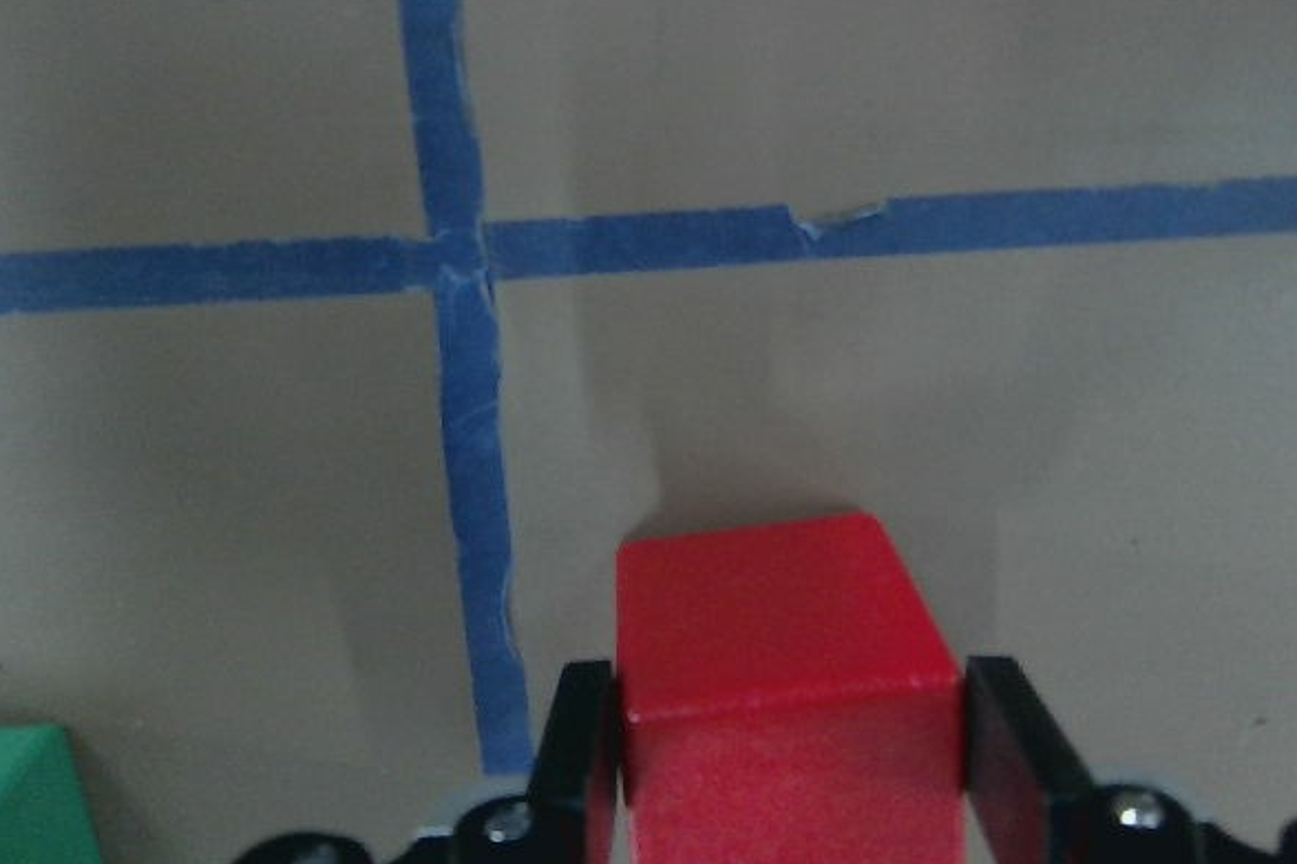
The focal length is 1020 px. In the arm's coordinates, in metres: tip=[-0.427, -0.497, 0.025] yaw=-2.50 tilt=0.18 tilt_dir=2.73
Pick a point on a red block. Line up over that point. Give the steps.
Red block: pixel (792, 675)
Spot straight below the gripper: (785, 714)
Gap right in the image: about -0.001 m
Gap up in the image: about 0.015 m
Image right, in the arm's axes = (cos(yaw), sin(yaw)) = (cos(-2.50), sin(-2.50)) = (-0.801, -0.598)
Image up, in the arm's axes = (-sin(yaw), cos(yaw)) = (0.598, -0.801)
Move = gap right * image right + gap up * image up = -0.001 * (-0.801, -0.598) + 0.015 * (0.598, -0.801) = (0.010, -0.011) m
New position = tip + move = (-0.427, -0.497) + (0.010, -0.011) = (-0.417, -0.508) m
Distance to move = sqrt(0.010^2 + (-0.011)^2) = 0.015 m
Lined up before moving (within 0.02 m)? 0.015 < 0.02, so yes
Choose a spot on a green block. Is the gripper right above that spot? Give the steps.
Green block: pixel (40, 812)
Spot straight below the gripper: (785, 714)
Gap right in the image: about -0.127 m
Gap up in the image: about -0.023 m
Image right, in the arm's axes = (cos(yaw), sin(yaw)) = (cos(-2.50), sin(-2.50)) = (-0.801, -0.598)
Image up, in the arm's axes = (-sin(yaw), cos(yaw)) = (0.598, -0.801)
Move = gap right * image right + gap up * image up = -0.127 * (-0.801, -0.598) + (-0.023) * (0.598, -0.801) = (0.088, 0.094) m
New position = tip + move = (-0.427, -0.497) + (0.088, 0.094) = (-0.339, -0.403) m
Distance to move = sqrt(0.088^2 + 0.094^2) = 0.129 m
Lined up (within 0.02 m)? 0.129 >= 0.02, so no
